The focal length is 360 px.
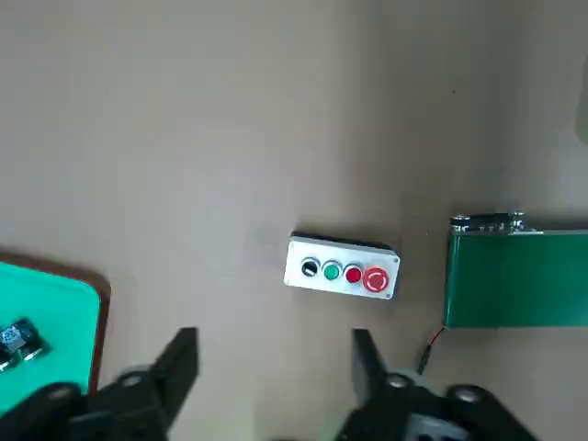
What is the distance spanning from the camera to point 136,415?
8.3cm

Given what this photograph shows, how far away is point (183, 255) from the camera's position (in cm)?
61.3

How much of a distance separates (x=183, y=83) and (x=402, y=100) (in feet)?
1.129

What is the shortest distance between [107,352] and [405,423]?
0.707m

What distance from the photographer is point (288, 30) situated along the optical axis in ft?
1.759

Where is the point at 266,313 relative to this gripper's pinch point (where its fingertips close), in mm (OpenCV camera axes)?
(-43, 106, 477)

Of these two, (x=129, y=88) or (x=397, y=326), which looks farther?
(x=397, y=326)

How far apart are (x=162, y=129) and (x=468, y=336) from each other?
2.087ft

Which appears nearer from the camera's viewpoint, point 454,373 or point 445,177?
point 445,177

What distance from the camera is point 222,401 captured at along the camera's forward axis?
67.2 centimetres

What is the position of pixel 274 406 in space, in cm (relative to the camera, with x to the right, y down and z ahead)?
(-4.0, 34.3, 67.2)

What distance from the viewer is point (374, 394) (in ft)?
0.336

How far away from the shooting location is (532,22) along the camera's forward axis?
0.529 meters

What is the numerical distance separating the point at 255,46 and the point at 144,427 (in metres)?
0.562

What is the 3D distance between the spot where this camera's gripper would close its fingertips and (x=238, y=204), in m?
0.454

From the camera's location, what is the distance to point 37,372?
0.655m

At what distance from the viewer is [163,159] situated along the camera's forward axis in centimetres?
57.9

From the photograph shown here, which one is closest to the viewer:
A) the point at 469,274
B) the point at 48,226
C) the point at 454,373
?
the point at 469,274

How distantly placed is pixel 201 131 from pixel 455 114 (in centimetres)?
40.3

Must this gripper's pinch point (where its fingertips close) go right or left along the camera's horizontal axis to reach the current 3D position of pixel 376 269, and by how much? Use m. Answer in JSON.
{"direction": "right", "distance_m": 0.127}

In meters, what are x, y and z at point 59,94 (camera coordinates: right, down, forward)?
(-0.375, -0.209, 0.560)

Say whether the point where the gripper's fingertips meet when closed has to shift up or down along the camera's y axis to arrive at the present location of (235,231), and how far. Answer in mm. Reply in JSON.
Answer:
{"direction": "up", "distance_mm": 40}

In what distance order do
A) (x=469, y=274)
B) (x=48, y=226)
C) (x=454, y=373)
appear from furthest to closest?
(x=454, y=373) → (x=48, y=226) → (x=469, y=274)

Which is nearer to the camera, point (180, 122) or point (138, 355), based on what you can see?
point (180, 122)

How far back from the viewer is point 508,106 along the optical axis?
1.819 feet

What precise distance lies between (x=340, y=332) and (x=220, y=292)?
22.4 cm

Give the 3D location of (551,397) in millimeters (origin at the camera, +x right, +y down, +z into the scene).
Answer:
(478, 321, 659)
